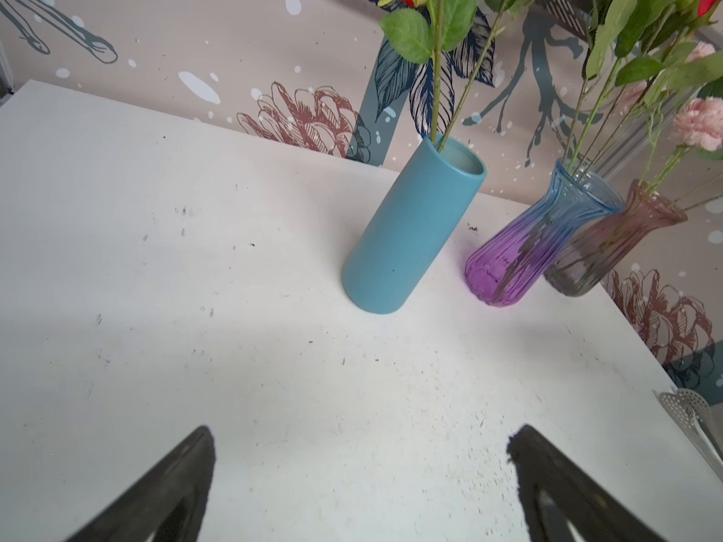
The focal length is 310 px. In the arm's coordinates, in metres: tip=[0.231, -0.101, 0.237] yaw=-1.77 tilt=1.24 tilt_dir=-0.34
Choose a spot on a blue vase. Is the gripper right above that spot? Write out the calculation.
Blue vase: pixel (438, 182)
Where the gripper would land: (257, 522)
Error right in the picture ≈ 0.094 m
Error up in the picture ≈ 0.227 m
Picture right, in the arm's axes = (cos(yaw), sin(yaw)) = (cos(-1.77), sin(-1.77)) = (-0.198, -0.980)
Picture up, in the arm's axes = (-sin(yaw), cos(yaw)) = (0.980, -0.198)
Move = error right · picture right + error up · picture up = 0.094 · (-0.198, -0.980) + 0.227 · (0.980, -0.198) = (0.204, -0.137) m
Goal = tip + move = (0.231, -0.101) + (0.204, -0.137) = (0.435, -0.238) m
Distance to move = √(0.204² + (-0.137)²) = 0.246 m
Lined up (within 0.02 m)? 0.246 ≥ 0.02, so no
